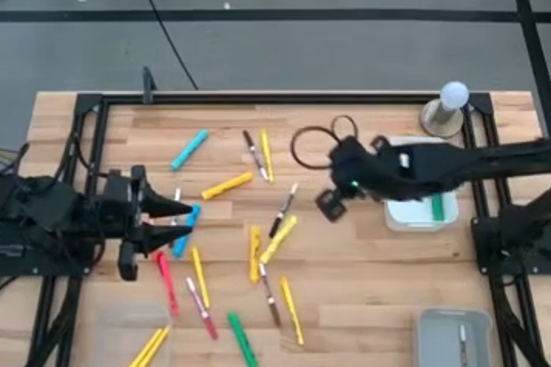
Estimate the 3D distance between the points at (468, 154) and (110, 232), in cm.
52.7
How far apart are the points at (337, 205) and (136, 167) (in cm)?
34.0
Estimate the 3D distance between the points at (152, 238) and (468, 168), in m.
0.47
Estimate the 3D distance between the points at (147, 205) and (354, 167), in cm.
32.1
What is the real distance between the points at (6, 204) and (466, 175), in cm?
66.0
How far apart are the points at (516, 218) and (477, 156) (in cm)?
26.9
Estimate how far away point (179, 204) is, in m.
0.75
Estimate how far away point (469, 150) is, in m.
0.71
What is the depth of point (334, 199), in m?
0.85
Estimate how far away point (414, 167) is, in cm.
72.6
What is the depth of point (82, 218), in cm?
69.8
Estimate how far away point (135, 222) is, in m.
0.73
